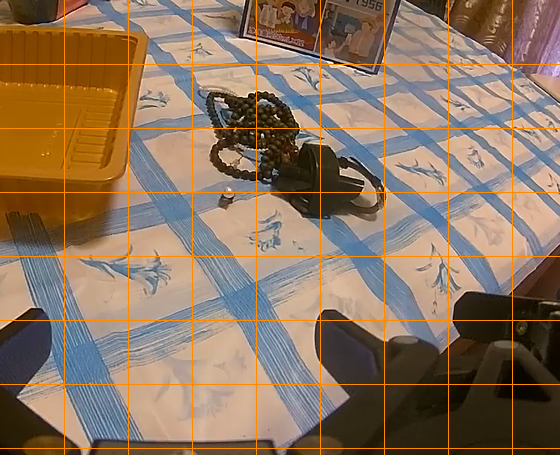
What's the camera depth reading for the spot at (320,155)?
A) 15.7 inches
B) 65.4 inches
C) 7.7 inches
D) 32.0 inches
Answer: A) 15.7 inches
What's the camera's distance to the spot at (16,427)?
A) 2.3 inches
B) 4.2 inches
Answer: A) 2.3 inches
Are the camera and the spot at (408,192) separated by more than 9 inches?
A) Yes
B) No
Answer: A) Yes
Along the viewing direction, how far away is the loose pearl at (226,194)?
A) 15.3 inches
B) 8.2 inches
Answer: A) 15.3 inches
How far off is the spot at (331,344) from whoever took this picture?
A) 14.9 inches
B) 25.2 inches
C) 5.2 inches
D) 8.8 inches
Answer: C) 5.2 inches
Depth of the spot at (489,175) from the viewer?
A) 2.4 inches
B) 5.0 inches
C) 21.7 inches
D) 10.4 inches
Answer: C) 21.7 inches
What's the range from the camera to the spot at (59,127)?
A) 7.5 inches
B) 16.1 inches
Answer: B) 16.1 inches
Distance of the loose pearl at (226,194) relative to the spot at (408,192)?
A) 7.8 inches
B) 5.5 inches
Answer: A) 7.8 inches
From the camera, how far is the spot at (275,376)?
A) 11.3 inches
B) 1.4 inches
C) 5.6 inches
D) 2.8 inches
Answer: A) 11.3 inches
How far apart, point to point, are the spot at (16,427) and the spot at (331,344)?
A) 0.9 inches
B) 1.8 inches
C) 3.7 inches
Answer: C) 3.7 inches
